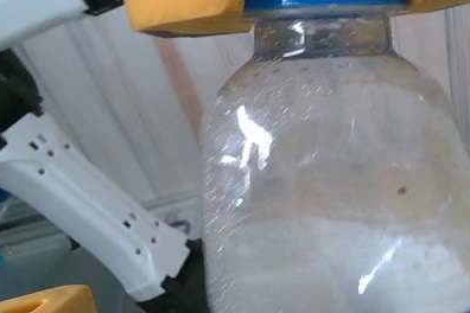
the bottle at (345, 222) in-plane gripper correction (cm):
right by 0.9 and up by 2.6
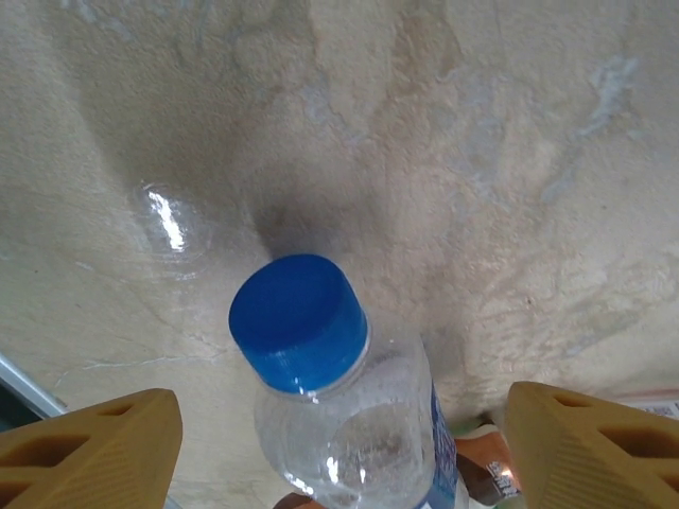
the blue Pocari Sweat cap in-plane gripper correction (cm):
left by 0.9 and up by 1.9
